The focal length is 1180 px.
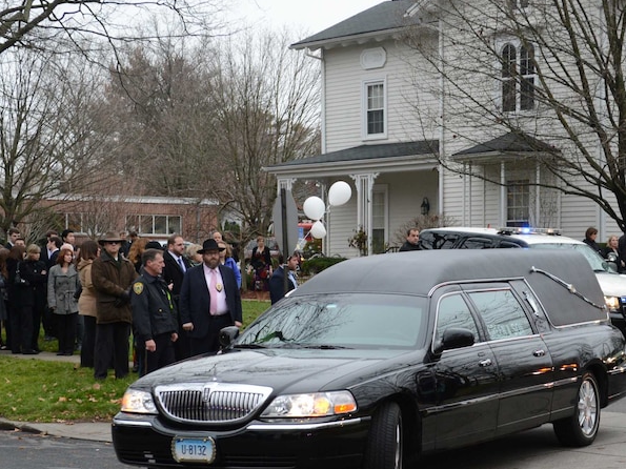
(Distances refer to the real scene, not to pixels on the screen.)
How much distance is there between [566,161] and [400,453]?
18.6m

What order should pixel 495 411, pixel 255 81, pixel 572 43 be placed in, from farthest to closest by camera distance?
pixel 255 81 > pixel 572 43 > pixel 495 411

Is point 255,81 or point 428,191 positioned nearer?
point 428,191

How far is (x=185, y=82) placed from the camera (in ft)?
187

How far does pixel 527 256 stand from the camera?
11141 millimetres

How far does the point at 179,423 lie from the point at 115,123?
32395 millimetres

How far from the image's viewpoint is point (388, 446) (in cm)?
806

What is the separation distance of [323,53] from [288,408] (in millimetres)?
30940

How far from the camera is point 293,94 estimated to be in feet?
154

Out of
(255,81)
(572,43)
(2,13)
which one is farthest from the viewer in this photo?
(255,81)

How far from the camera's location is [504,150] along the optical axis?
1132 inches

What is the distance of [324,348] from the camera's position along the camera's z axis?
29.3ft

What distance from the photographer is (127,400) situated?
27.7ft

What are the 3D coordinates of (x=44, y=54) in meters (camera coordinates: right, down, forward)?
(-4.36, -2.93, 19.15)

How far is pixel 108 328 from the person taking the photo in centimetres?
1489

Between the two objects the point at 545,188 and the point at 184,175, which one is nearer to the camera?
the point at 545,188

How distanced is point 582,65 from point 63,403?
15343 mm

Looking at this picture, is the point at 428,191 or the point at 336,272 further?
the point at 428,191

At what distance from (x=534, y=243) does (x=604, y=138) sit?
23.7 ft

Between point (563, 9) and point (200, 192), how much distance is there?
2790 centimetres

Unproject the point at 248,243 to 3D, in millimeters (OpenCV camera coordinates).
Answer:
(-2359, 329, 43415)

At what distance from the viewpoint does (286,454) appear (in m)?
7.71

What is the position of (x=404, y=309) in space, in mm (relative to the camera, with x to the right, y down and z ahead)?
(716, 589, 9260)
